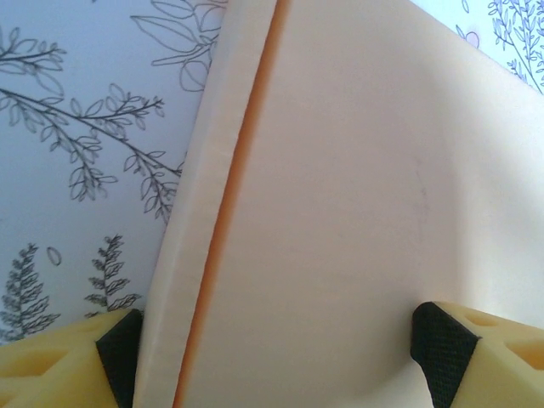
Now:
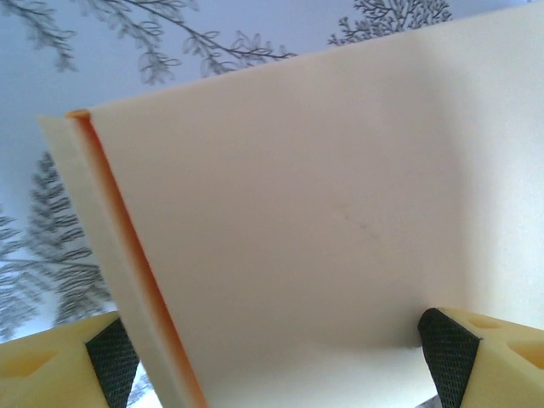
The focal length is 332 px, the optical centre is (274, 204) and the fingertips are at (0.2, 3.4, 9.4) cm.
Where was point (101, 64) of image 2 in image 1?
[24, 176]
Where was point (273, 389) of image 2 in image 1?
out of view
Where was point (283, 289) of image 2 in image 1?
out of view
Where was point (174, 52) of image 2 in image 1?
[112, 169]
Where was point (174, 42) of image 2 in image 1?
[113, 158]
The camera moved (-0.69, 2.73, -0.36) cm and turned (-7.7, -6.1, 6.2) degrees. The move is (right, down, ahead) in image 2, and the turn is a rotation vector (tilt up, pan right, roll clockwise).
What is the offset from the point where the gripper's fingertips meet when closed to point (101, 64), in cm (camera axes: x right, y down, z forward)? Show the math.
In image 1: (24, 176)
Lens distortion: small
Corrected for the turn = (24, 176) rotated by (7.7, 6.1, -6.2) degrees = (69, 158)
Shift in y = 158 - 64 = 94 px
Pixels from centre = 158 - 204 = -46 px
Depth = (focal length · move down - pixels from centre · move ahead) / shift = (332 · 2.73 - (-46) · (-0.36)) / 94 = (906.36 - 16.56) / 94 = 889.8 / 94 = 9.5 cm
Right of the camera = (x - centre x) · depth / focal length = (101 - 274) · 9.5 / 332 = -5.0 cm
Down from the camera = (y - centre y) · depth / focal length = (64 - 204) · 9.5 / 332 = -4.0 cm
Offset = (right, down, depth) - fingertips = (-5.0, -4.0, 9.5) - (0.2, 3.4, 9.4) = (-5.2, -7.4, 0.1) cm
Would the fingertips close on that exact spot? no
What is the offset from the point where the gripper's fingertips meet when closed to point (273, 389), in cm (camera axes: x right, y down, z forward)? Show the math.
In image 1: out of view, so can't triangulate
Depth by eye ≈ 7.7 cm
Right of the camera = (x - centre x) · depth / focal length = (273 - 274) · 7.7 / 332 = 0.0 cm
Down from the camera = (y - centre y) · depth / focal length = (389 - 204) · 7.7 / 332 = 4.3 cm
Offset = (right, down, depth) - fingertips = (0.0, 4.3, 7.7) - (0.2, 3.4, 9.4) = (-0.2, 0.9, -1.7) cm
Would the fingertips close on that exact spot? yes
